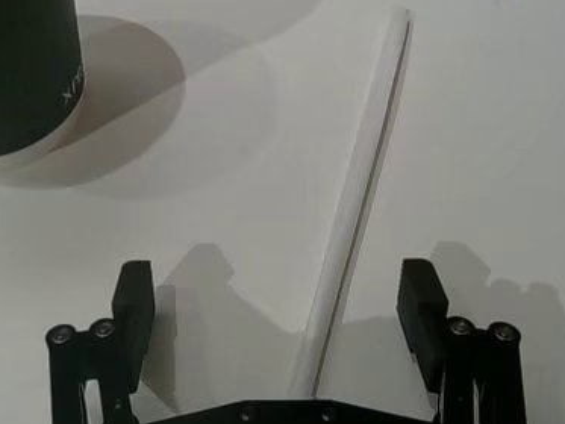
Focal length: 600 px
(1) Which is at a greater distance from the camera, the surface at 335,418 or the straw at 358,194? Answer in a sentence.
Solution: The straw at 358,194, it's more distant.
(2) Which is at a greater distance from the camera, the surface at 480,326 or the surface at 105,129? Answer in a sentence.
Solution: The surface at 105,129, it's more distant.
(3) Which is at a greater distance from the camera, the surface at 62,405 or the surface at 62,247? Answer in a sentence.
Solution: The surface at 62,247, it's more distant.
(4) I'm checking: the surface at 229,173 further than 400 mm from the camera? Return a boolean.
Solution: false
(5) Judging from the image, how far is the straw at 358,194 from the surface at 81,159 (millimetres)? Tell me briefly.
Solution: Around 99 mm, point to point.
